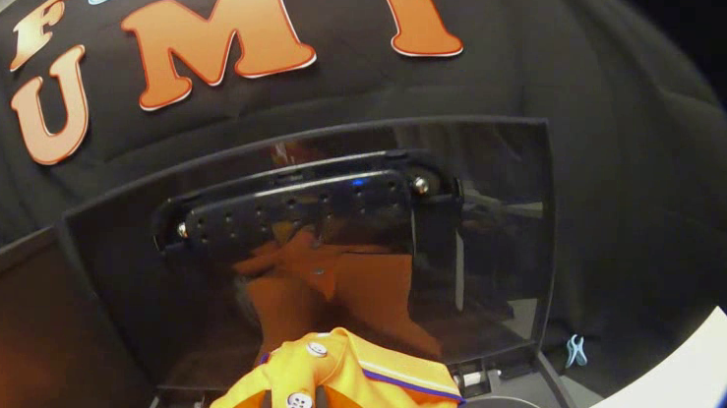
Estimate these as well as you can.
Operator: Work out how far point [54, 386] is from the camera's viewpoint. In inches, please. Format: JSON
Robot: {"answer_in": 4.6}
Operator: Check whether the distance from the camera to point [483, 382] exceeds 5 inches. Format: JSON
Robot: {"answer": true}
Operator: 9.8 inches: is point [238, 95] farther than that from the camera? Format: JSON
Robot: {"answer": true}
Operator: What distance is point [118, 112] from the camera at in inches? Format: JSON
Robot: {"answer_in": 20.2}
